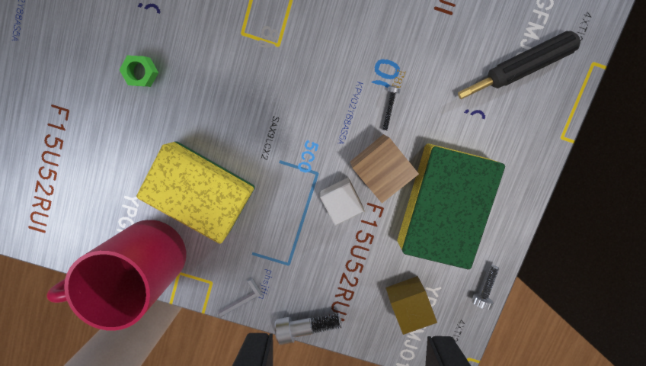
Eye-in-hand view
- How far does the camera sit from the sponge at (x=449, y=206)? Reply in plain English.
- Relative to the camera, the sponge at (x=449, y=206) sits at a depth of 37.0 cm.
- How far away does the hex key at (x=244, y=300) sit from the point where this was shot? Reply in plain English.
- The camera is separated from the hex key at (x=244, y=300) by 41.8 cm.
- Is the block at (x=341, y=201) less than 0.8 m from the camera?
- Yes
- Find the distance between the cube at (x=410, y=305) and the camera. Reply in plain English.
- The camera sees the cube at (x=410, y=305) at a depth of 38.7 cm.
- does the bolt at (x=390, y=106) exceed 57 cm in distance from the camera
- No
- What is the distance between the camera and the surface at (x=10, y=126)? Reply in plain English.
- In camera coordinates, the surface at (x=10, y=126) has a depth of 39.4 cm.
